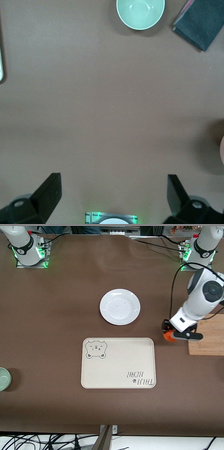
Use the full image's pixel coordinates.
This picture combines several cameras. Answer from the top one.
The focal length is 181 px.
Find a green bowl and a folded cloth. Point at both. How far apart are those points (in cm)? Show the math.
Green bowl: at (140, 12), depth ≈ 49.0 cm
Folded cloth: at (204, 22), depth ≈ 48.7 cm
Offset across the image ≈ 17.6 cm
Depth offset = 49.0 - 48.7 = 0.3 cm
Straight-line distance = √(offset across the image² + depth offset²) = √(17.6² + 0.3²) = 17.6 cm
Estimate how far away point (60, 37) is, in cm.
52.4
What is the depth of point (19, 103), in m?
0.576
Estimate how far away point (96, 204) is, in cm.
66.0
